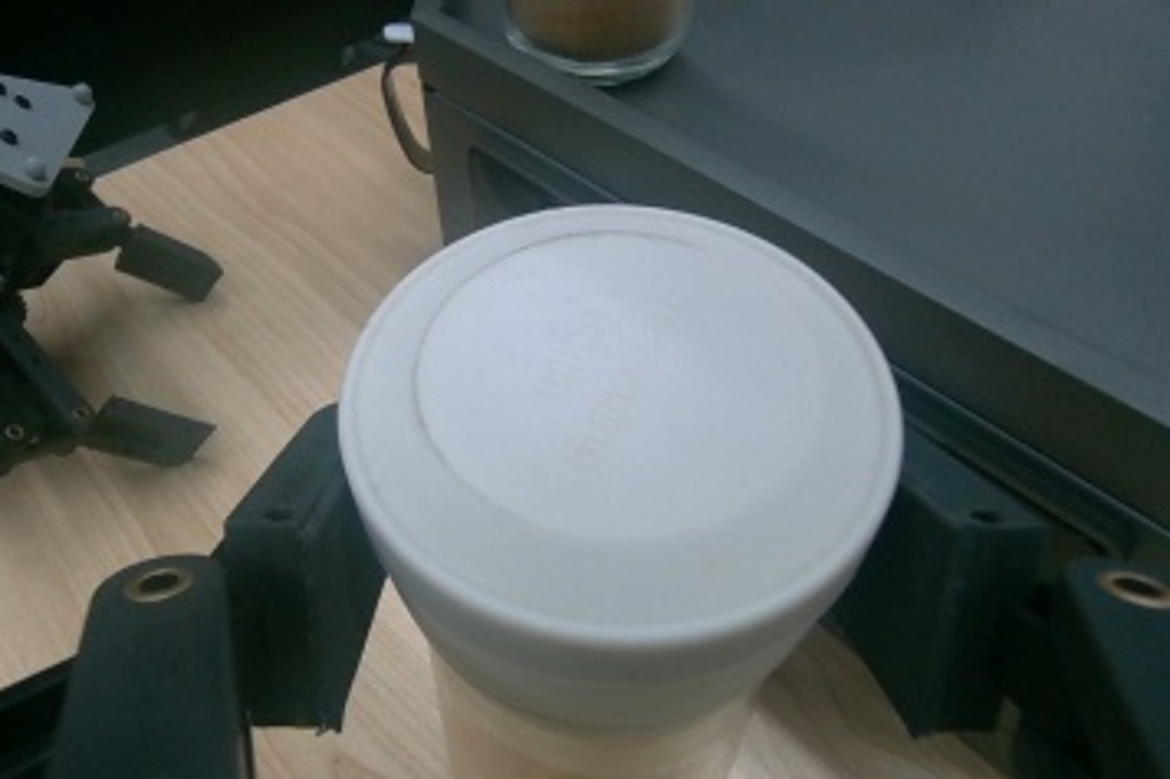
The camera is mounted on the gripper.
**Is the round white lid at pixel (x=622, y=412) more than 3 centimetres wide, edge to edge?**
yes

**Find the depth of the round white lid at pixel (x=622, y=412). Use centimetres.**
7.2 centimetres

